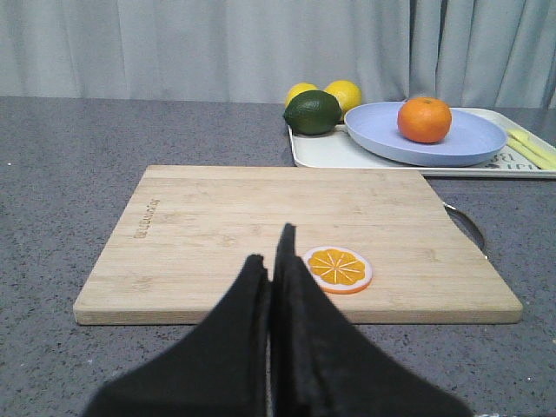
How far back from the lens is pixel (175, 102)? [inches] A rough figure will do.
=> I'd say 31 inches.
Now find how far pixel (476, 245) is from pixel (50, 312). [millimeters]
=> Looks like 372 millimeters.
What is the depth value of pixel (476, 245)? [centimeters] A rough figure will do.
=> Estimated at 41 centimeters.
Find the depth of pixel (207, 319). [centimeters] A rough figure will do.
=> Close to 8 centimeters.
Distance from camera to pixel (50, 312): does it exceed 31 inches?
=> No
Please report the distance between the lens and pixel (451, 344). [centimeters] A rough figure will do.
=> The camera is 31 centimeters from pixel (451, 344).
